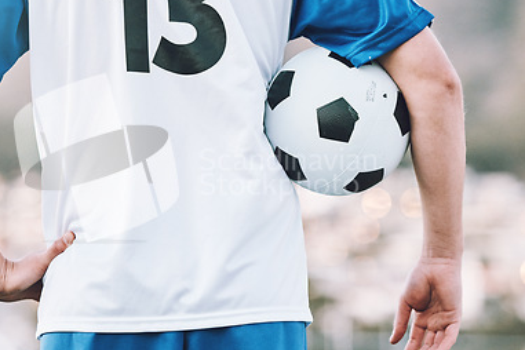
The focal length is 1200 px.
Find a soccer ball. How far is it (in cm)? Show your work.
Pixel: (335, 123)
Edges: (277, 73), (392, 170)
Span in pixels = √((392 − 277)² + (170 − 73)²) = 150 px
Physical span ≈ 22.0 cm
Distance = focal length × physical span / span in pixels = 1200 × 22.0 / 150 = 176.0 cm
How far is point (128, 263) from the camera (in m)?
1.618
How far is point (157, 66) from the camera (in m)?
1.663
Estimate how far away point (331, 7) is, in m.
1.714
